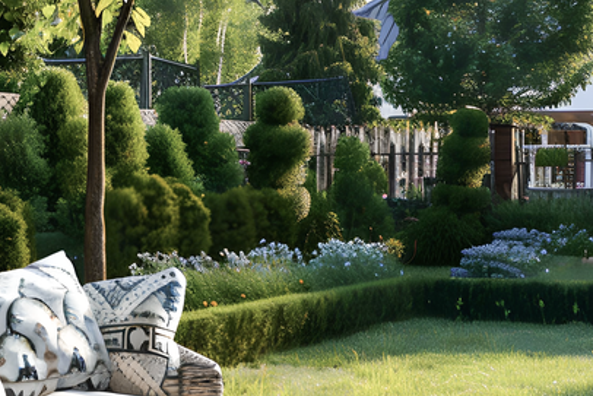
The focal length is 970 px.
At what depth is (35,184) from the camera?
10587 millimetres

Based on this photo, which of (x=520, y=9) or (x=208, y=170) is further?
(x=520, y=9)

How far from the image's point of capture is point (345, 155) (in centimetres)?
1335

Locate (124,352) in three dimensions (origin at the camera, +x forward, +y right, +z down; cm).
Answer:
(371, -65, 59)

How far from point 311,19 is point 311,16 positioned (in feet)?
0.30

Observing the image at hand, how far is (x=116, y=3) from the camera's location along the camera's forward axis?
585 cm

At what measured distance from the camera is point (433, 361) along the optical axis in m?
7.41

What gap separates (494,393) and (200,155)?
7.78m

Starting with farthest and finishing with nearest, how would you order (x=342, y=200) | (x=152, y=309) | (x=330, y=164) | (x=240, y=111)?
(x=240, y=111) > (x=330, y=164) > (x=342, y=200) > (x=152, y=309)

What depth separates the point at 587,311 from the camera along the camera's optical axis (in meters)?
9.50

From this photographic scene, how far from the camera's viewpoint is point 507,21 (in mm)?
20714

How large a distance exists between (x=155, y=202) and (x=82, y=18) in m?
3.72

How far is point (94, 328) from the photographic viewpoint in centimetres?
371

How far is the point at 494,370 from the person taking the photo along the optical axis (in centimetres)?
696

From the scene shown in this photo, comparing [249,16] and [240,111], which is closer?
[240,111]

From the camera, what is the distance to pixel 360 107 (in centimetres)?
2619

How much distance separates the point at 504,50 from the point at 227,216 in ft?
38.2

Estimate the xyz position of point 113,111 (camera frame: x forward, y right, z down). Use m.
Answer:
(10.87, -1.99, -0.93)

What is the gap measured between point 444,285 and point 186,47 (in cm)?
2638

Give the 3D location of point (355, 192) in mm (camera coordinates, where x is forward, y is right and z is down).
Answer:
(12472, 763, -71)

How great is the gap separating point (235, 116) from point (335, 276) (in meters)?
9.90

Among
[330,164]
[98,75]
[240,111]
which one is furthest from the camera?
[240,111]

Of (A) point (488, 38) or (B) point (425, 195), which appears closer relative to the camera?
(B) point (425, 195)
